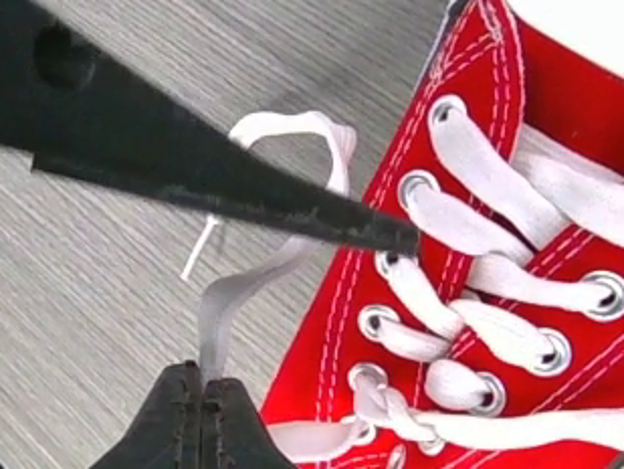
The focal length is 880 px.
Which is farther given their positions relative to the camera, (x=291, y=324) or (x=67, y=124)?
(x=291, y=324)

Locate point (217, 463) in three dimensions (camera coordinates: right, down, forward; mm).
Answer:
(-11, 26, 96)

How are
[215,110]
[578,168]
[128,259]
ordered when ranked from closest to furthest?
[578,168] < [215,110] < [128,259]

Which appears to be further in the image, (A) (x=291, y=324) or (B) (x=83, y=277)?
(B) (x=83, y=277)

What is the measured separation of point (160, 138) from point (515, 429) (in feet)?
0.330

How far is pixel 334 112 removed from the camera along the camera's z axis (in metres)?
0.248

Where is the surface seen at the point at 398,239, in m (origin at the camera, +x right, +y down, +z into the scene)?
(0.015, 0.001, 0.159)

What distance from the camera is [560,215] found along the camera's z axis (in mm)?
176

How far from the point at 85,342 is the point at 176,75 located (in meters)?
0.113

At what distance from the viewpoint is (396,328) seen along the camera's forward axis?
19.6cm

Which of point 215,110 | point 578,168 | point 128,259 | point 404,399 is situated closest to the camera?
point 578,168

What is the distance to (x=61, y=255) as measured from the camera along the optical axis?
32.2cm

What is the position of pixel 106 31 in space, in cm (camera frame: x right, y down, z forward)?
(-6.9, -6.7, 28.7)

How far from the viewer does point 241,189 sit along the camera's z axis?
0.130 meters

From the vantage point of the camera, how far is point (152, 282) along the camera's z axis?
11.77 inches

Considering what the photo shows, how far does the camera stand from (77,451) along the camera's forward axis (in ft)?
1.122

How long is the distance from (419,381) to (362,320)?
0.018 metres

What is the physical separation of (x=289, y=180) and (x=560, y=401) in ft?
0.258

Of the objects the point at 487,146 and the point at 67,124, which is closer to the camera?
the point at 67,124

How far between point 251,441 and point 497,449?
0.307 ft

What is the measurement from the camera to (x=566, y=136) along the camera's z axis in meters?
0.176

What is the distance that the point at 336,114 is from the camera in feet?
0.810

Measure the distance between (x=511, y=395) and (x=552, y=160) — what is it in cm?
4.8
